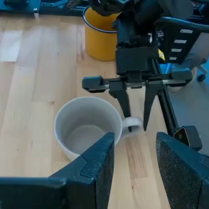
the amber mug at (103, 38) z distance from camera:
43.5 cm
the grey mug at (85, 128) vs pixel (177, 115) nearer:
The grey mug at (85, 128)
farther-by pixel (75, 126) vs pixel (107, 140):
26.9 cm
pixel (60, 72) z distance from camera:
46.1 cm
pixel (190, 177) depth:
6.4 cm
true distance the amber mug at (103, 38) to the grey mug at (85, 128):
21.0 cm
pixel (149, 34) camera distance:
29.9 cm
